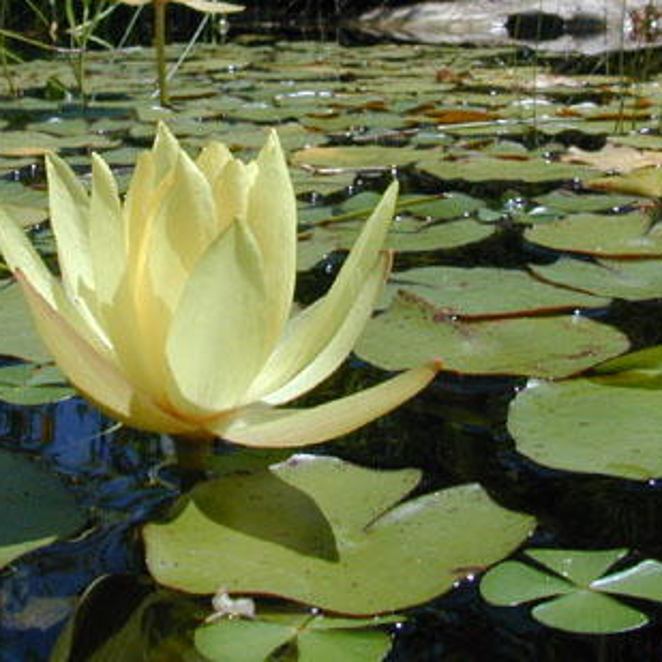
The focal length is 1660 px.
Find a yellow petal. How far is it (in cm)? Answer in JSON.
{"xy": [322, 414], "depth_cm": 47.7}
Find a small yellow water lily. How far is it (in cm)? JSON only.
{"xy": [200, 296], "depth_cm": 45.1}
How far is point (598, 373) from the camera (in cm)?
59.0
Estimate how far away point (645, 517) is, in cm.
49.4
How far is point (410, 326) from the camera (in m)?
0.650
